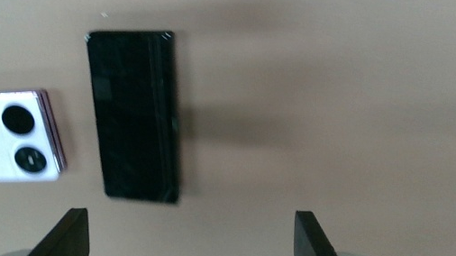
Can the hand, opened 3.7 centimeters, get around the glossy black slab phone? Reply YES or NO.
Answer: NO
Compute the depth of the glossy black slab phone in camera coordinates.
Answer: roughly 29.1 centimeters
